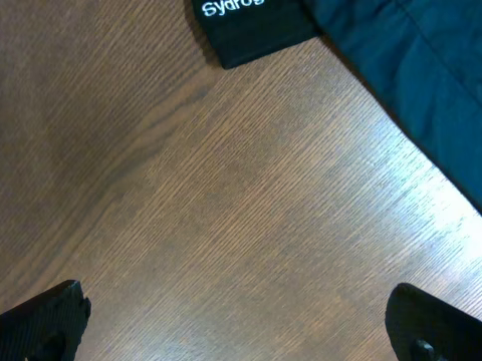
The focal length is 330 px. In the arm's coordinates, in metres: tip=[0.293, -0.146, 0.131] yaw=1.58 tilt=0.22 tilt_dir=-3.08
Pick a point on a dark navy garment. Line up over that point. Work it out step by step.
Dark navy garment: pixel (454, 58)
Going straight down, the gripper lands at: (239, 186)
Error right in the image ~ 0.141 m
Error up in the image ~ 0.089 m
Image right, in the arm's axes = (cos(yaw), sin(yaw)) = (cos(1.58), sin(1.58)) = (-0.009, 1.000)
Image up, in the arm's axes = (-sin(yaw), cos(yaw)) = (-1.000, -0.009)
Move = error right * image right + error up * image up = 0.141 * (-0.009, 1.000) + 0.089 * (-1.000, -0.009) = (-0.090, 0.140) m
New position = tip + move = (0.293, -0.146) + (-0.090, 0.140) = (0.203, -0.006) m
Distance to move = sqrt((-0.090)**2 + 0.140**2) = 0.166 m
Lined up before moving (within 0.02 m)? 0.166 >= 0.02, so no
